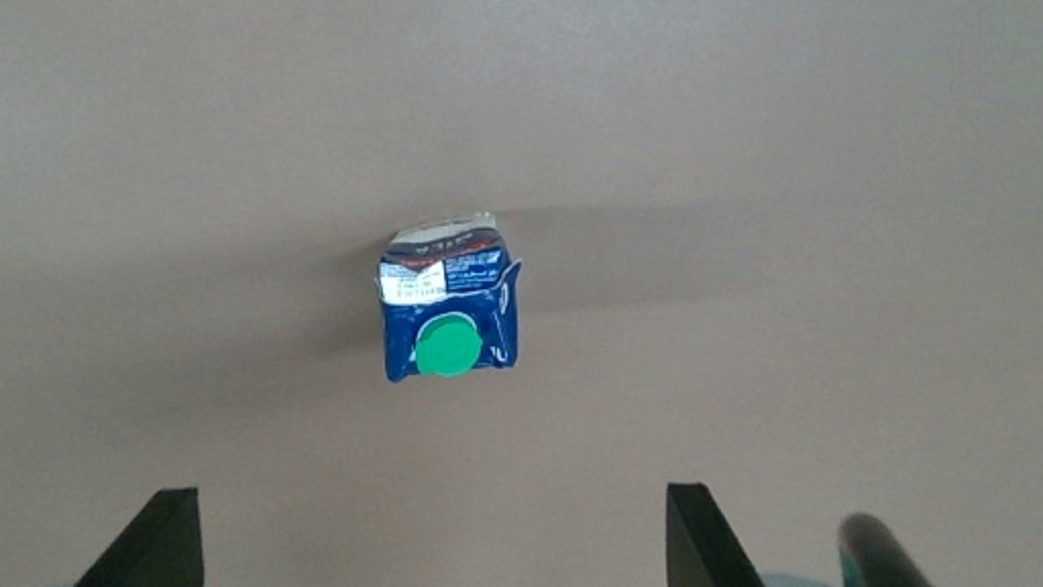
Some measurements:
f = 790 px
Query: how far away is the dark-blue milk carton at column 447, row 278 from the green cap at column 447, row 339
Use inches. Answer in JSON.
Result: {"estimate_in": 1.2}
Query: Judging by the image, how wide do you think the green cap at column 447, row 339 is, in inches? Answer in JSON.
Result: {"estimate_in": 1.3}
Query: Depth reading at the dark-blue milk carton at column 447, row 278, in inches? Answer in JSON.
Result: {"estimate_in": 15.9}
